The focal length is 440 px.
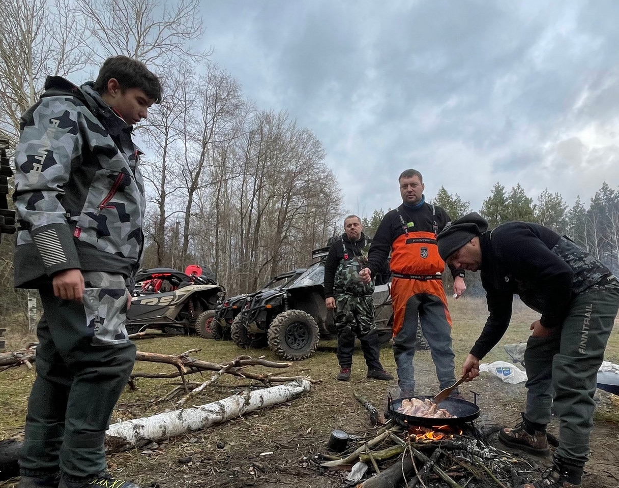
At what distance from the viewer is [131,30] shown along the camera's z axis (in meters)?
15.6

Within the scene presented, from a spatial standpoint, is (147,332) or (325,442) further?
(147,332)

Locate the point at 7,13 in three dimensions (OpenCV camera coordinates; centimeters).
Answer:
(-966, -738, 1405)

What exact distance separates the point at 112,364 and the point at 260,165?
22.8 m

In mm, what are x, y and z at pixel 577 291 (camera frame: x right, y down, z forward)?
(1521, 265, 2514)

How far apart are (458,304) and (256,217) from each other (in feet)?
38.4

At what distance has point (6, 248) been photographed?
550 inches

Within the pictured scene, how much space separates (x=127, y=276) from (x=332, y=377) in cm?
380

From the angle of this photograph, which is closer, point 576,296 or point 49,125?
point 49,125

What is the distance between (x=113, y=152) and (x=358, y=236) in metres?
4.03

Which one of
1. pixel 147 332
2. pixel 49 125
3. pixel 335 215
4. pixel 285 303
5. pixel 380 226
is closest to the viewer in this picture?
pixel 49 125

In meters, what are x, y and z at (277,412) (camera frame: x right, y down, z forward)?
(-0.29, 1.50, 4.03)

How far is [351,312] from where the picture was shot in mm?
5627

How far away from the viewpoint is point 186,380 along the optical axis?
4.91 metres

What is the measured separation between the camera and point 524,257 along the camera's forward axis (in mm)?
2423

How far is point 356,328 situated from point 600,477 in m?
3.16

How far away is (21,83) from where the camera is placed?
46.7 feet

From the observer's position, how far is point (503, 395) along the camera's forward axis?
4572mm

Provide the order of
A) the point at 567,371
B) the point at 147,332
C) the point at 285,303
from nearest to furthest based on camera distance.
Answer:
the point at 567,371 → the point at 285,303 → the point at 147,332

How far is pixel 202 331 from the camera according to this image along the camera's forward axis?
940 centimetres

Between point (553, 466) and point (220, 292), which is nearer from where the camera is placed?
point (553, 466)

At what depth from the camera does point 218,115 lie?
71.6 ft

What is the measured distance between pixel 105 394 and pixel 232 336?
5883mm
